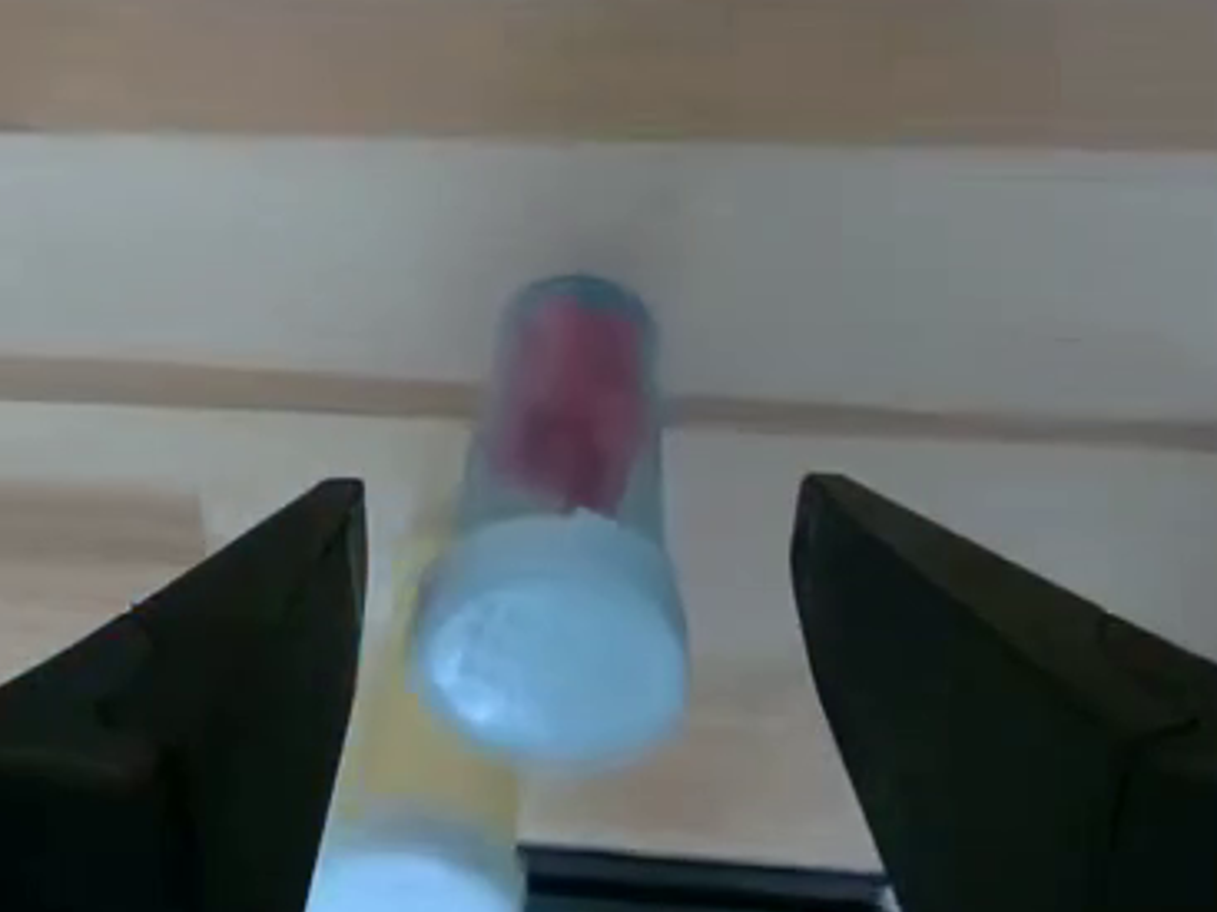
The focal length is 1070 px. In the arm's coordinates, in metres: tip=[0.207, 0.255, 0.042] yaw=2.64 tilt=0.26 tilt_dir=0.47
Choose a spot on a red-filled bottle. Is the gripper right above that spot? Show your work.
Red-filled bottle: at (552, 535)
Spot straight below the gripper: (579, 525)
Offset right in the image ≈ -0.002 m
Offset up in the image ≈ 0.007 m
Image right, in the arm's axes = (cos(yaw), sin(yaw)) = (cos(2.64), sin(2.64)) = (-0.877, 0.481)
Image up, in the arm's axes = (-sin(yaw), cos(yaw)) = (-0.481, -0.877)
Move = offset right × image right + offset up × image up = -0.002 × (-0.877, 0.481) + 0.007 × (-0.481, -0.877) = (-0.002, -0.007) m
Goal = tip + move = (0.207, 0.255) + (-0.002, -0.007) = (0.205, 0.248) m
Length of the move = √((-0.002)² + (-0.007)²) = 0.007 m
Lined up (within 0.02 m)? 0.007 < 0.02, so yes
